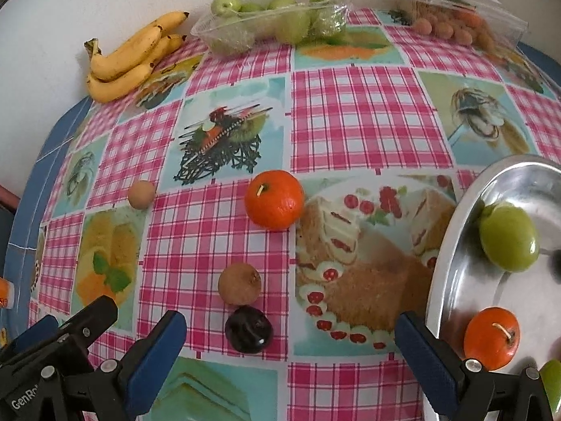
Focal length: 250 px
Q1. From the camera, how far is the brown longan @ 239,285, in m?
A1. 0.138 m

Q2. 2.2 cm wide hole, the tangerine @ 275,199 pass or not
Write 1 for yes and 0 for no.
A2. 0

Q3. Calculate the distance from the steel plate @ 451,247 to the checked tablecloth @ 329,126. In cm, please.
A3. 13.1 cm

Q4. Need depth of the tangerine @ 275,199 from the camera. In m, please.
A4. 0.140 m

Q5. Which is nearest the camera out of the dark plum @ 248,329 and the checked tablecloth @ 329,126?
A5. the dark plum

